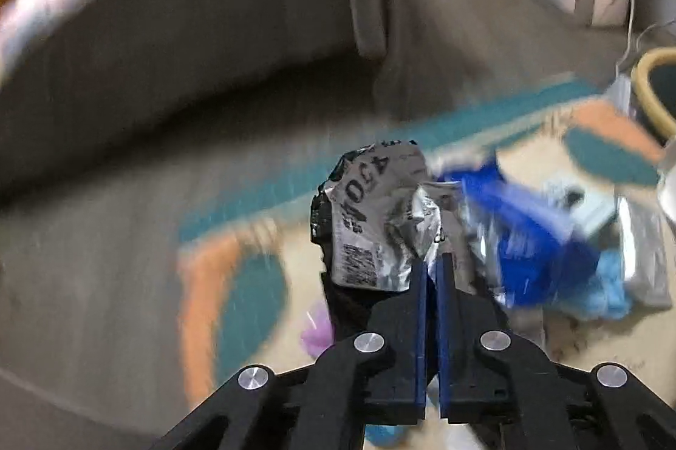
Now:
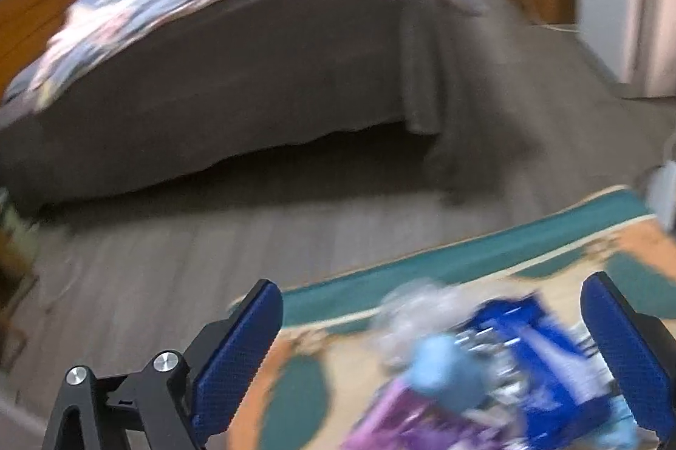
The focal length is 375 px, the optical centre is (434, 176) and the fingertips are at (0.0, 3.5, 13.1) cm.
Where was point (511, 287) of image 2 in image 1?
[470, 161]
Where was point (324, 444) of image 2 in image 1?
[283, 336]
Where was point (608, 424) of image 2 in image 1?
[594, 280]
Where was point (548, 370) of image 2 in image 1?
[521, 214]
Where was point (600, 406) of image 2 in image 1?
[583, 260]
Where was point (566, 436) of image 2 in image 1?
[551, 284]
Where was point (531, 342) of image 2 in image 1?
[498, 195]
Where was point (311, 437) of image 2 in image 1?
[269, 332]
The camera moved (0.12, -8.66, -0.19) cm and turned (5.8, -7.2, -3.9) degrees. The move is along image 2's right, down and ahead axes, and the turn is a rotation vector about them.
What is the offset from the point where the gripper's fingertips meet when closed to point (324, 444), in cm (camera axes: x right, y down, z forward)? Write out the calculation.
Match in image 1: (283, 336)
Lens distortion: too large to triangulate
Depth by eye: about 26.3 cm
Right of the camera: about -9.9 cm
Down from the camera: about 24.1 cm
From the fingertips = (right, down, depth) - fingertips = (-9.9, 24.1, 26.3) - (0.0, 3.5, 13.1) = (-9.9, 20.6, 13.2) cm
Between the fingers? no
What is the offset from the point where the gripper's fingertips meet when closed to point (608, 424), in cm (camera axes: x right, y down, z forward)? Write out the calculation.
Match in image 1: (594, 280)
Lens distortion: too large to triangulate
Depth by eye: about 22.8 cm
Right of the camera: about 14.0 cm
Down from the camera: about 19.9 cm
From the fingertips = (right, down, depth) - fingertips = (14.0, 19.9, 22.8) - (0.0, 3.5, 13.1) = (14.0, 16.4, 9.7) cm
Between the fingers? no
